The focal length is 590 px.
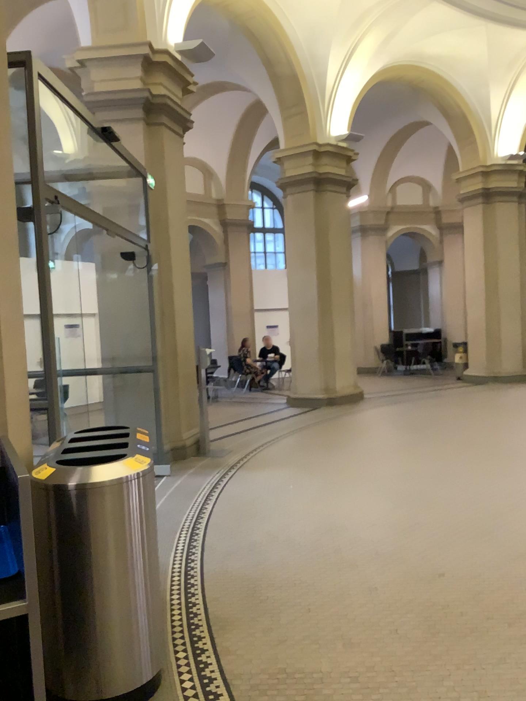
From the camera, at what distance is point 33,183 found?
306cm

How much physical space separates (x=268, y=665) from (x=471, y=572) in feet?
4.88

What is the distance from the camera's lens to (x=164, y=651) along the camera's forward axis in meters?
2.54

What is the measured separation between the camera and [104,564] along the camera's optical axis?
2.34m

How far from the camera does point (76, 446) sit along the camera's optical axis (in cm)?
291

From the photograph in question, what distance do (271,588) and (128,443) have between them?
121cm

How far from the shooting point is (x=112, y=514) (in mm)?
2365

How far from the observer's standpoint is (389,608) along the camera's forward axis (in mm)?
3131

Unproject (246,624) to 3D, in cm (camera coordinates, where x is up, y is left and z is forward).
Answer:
(-142, 9, 303)

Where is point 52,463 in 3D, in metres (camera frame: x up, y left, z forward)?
(-0.52, 0.96, 2.65)

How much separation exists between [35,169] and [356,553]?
9.90 feet

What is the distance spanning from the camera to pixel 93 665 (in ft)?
7.65

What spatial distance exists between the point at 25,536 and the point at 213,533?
2830 mm

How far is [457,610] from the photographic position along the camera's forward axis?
10.1ft

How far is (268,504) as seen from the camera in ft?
16.2

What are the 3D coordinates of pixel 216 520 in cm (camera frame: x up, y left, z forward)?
(-136, 38, 463)
